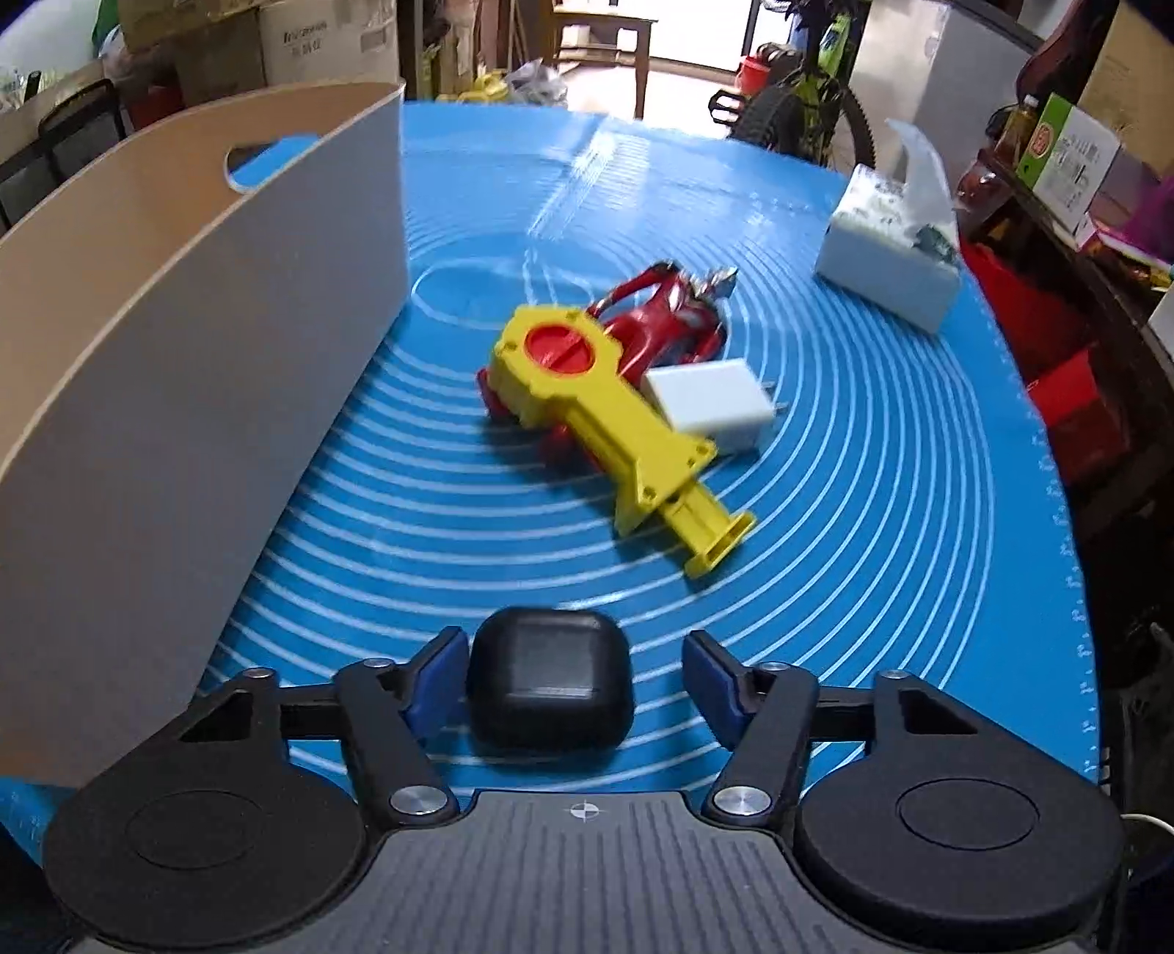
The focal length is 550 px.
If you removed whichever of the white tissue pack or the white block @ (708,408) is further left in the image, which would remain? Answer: the white tissue pack
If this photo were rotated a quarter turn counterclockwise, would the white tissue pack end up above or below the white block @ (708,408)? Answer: above
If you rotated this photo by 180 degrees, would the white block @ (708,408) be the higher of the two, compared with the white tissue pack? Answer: yes
